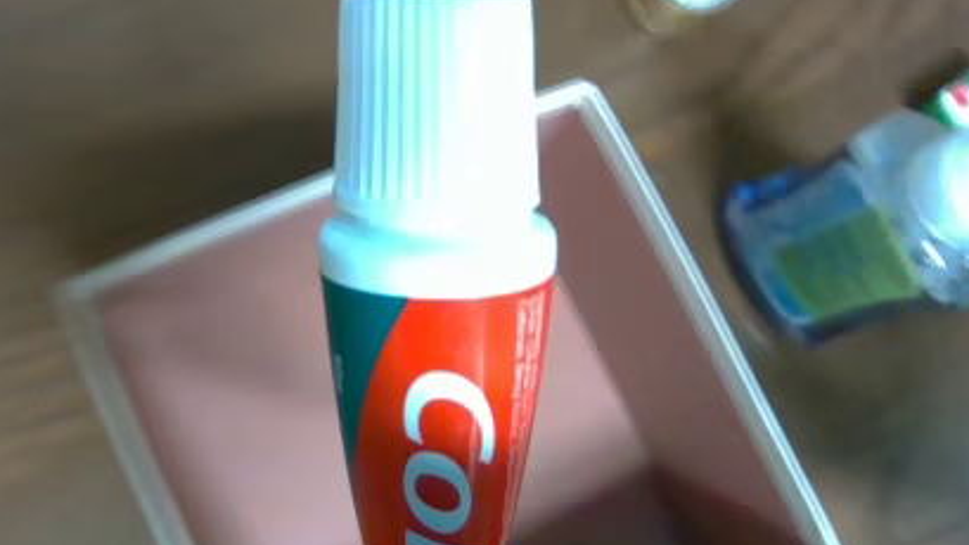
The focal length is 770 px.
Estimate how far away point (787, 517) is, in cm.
26.6
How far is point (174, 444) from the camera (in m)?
0.31
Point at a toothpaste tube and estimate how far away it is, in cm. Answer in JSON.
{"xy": [437, 240], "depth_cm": 6.0}
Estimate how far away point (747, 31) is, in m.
0.41
